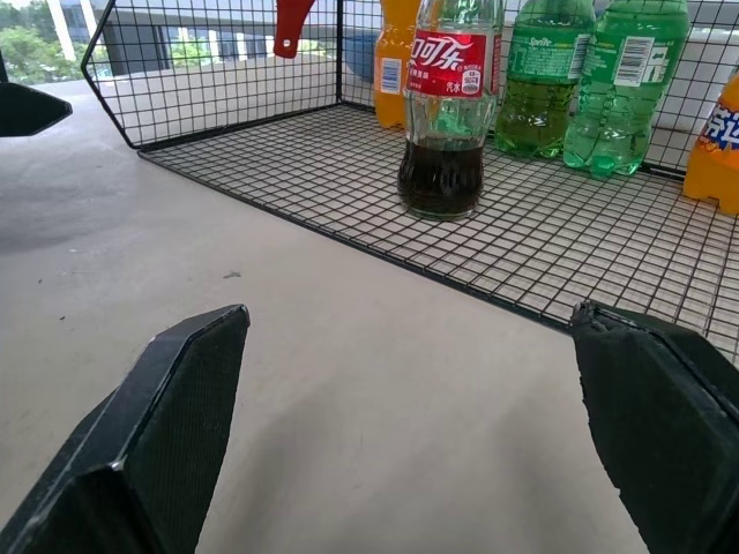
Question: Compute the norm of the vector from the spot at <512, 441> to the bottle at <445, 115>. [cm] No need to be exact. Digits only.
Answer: 19

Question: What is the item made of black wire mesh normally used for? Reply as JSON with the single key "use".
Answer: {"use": "holding or storing items"}

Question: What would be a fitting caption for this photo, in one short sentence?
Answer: Soft drink bottles stand in a black wire basket in front of a gripper.

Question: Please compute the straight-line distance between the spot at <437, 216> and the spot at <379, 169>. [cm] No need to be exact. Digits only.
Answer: 10

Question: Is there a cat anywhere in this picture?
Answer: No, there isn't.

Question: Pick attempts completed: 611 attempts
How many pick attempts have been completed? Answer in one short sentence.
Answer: 611 pick attempts have been completed.

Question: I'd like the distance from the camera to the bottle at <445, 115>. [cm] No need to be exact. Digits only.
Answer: 27

